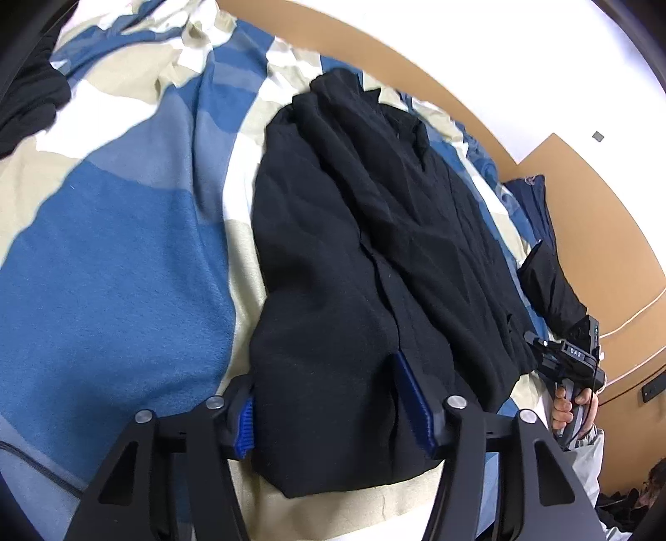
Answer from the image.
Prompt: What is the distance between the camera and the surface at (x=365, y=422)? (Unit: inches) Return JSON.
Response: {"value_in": 4.1}

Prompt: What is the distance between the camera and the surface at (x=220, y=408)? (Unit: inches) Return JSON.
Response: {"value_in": 2.8}

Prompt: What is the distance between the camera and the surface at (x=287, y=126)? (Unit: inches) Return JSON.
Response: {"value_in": 9.3}

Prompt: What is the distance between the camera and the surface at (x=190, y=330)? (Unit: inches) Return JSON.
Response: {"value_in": 4.2}

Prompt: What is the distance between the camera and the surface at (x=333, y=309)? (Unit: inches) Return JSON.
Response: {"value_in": 4.7}

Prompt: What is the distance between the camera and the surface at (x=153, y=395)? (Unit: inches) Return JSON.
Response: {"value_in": 3.3}

